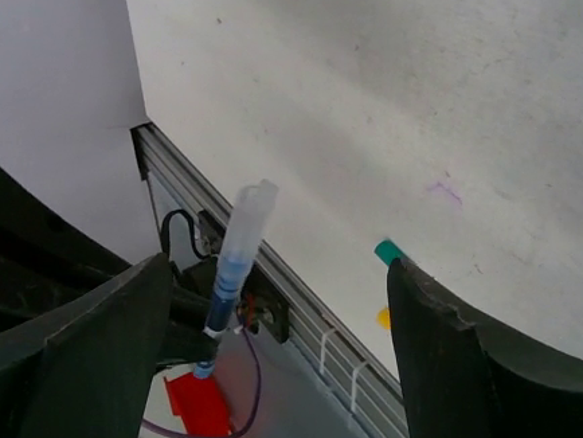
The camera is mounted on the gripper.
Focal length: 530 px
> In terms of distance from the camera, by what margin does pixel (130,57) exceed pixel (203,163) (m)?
I'd say 0.130 metres.
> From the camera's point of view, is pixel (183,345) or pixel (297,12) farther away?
Pixel (297,12) is deeper.
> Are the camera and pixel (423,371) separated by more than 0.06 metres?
yep
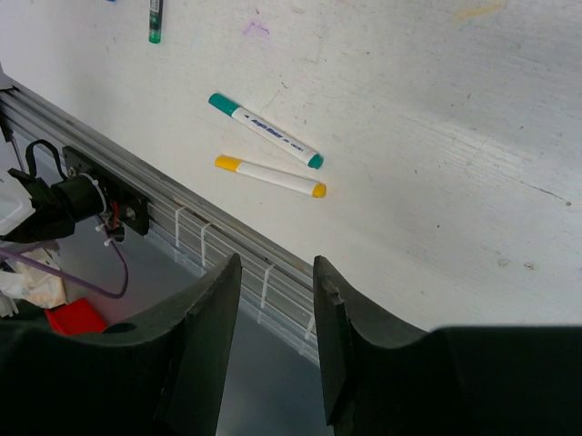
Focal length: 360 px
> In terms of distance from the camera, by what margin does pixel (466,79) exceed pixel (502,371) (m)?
I'd say 0.178 metres.
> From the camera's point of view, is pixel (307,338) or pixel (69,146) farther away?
Pixel (69,146) is deeper.
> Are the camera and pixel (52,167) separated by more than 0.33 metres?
yep
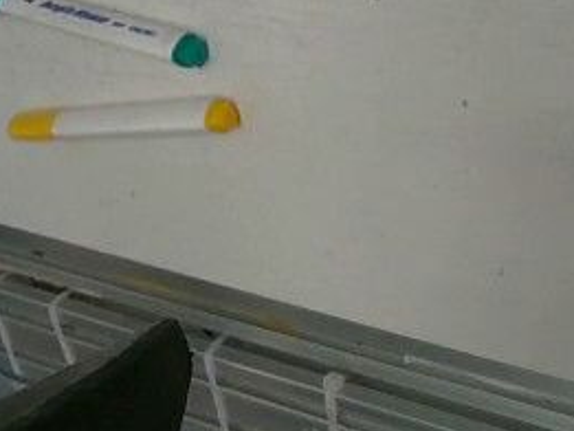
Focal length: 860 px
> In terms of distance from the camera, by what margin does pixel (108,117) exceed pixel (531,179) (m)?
I'd say 0.094 metres.
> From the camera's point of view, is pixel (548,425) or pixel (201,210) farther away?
Pixel (201,210) is deeper.
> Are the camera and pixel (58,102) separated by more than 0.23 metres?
yep
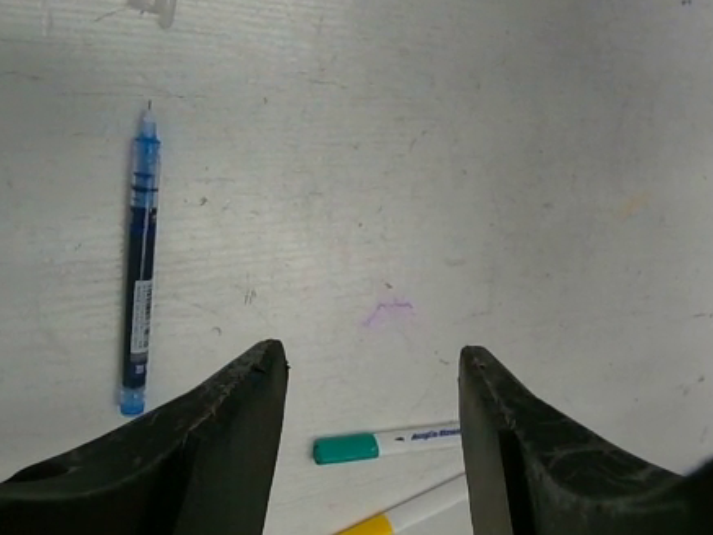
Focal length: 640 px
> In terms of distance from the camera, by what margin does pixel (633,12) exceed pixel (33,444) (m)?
I'd say 0.060 metres.
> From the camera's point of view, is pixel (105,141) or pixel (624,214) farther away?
Pixel (624,214) is deeper.
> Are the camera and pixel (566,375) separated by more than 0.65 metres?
nope
